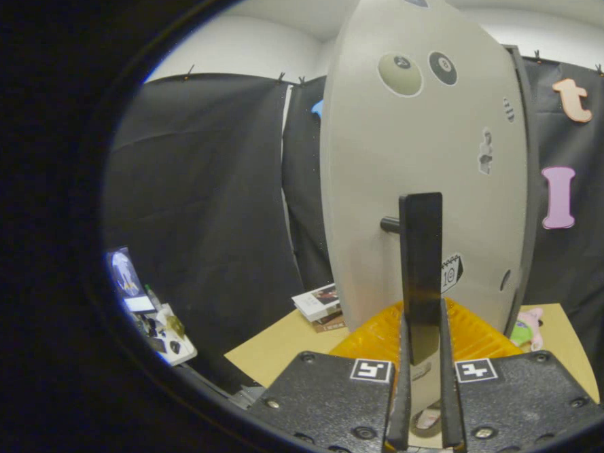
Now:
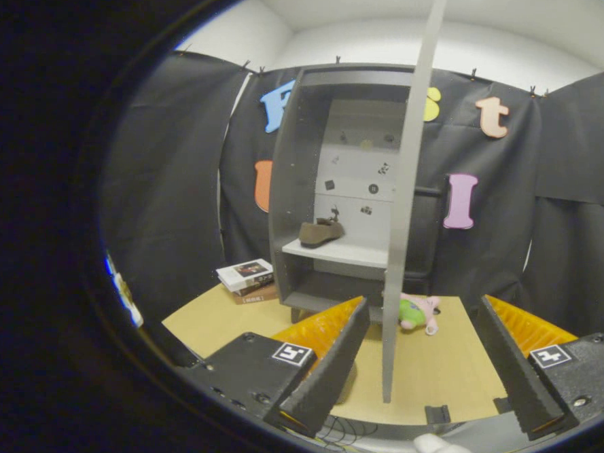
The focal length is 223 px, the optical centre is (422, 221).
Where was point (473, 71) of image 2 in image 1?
[536, 53]
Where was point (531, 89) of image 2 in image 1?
[597, 67]
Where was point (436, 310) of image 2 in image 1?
[540, 322]
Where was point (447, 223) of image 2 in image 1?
[547, 224]
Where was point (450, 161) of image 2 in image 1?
[543, 153]
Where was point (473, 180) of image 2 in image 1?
[569, 172]
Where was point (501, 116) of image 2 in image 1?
[582, 98]
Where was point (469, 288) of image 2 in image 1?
[567, 292]
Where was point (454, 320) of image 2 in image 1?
[557, 330]
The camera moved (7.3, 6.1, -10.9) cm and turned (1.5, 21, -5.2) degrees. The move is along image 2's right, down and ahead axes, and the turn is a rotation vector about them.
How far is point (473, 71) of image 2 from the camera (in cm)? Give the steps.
Match in image 1: (536, 53)
Lens distortion: too large to triangulate
Estimated depth ≈ 96.2 cm
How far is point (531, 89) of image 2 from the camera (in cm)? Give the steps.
Match in image 1: (597, 67)
Lens distortion: too large to triangulate
Estimated depth ≈ 100.9 cm
